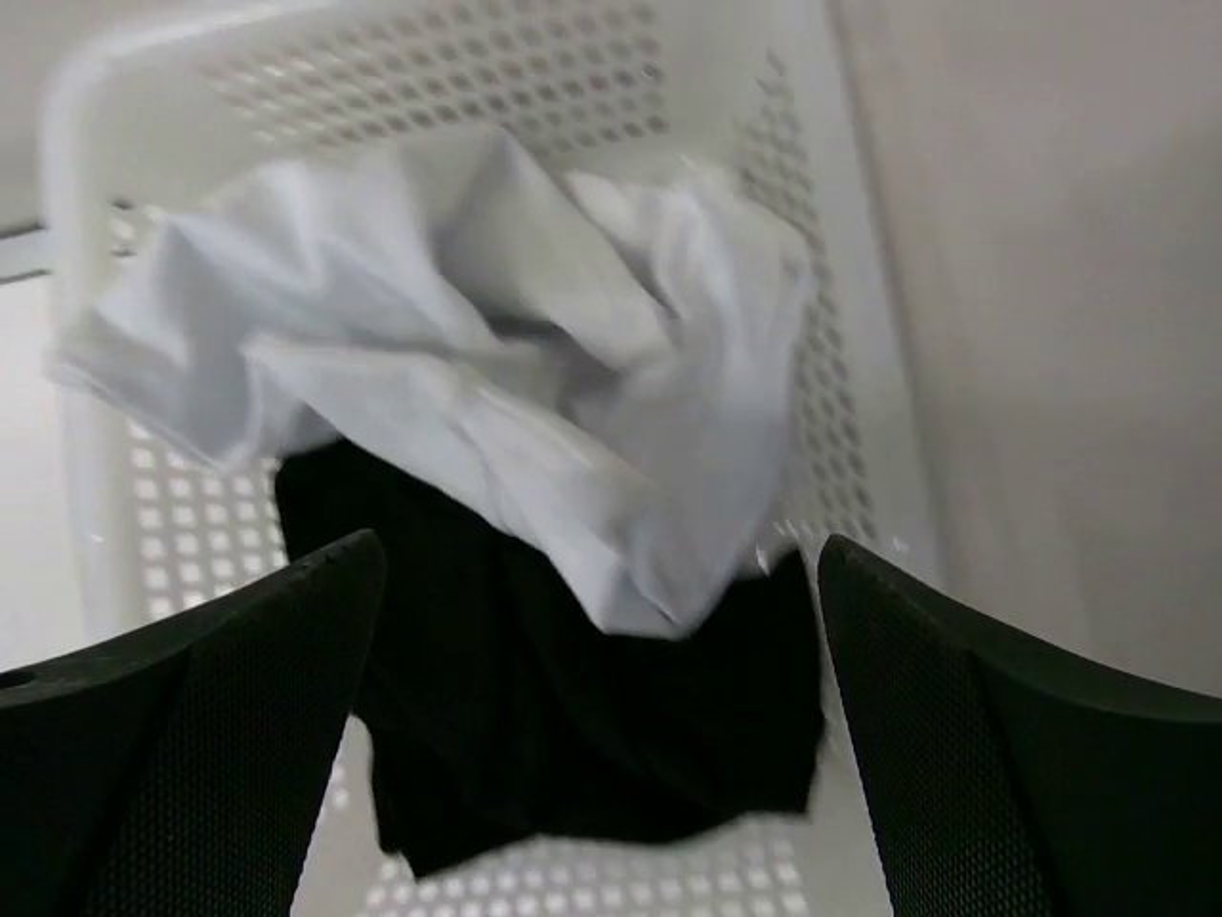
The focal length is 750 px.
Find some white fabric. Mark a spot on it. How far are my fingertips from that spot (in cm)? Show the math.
Where the fingertips would meet: pixel (598, 549), depth ~ 14.9 cm
White fabric: pixel (562, 354), depth ~ 29.0 cm
Ahead = object depth - fingertip depth = 29.0 - 14.9 = 14.1 cm
Right of the fingertips ~ -2.0 cm
Down from the fingertips ~ -5.7 cm
Distance = sqrt(ahead**2 + right**2 + down**2) = sqrt(14.1**2 + (-2.0)**2 + (-5.7)**2) = 15.3 cm
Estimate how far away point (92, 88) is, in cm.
25.4
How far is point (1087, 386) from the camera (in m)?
0.32
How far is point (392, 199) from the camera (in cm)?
24.3
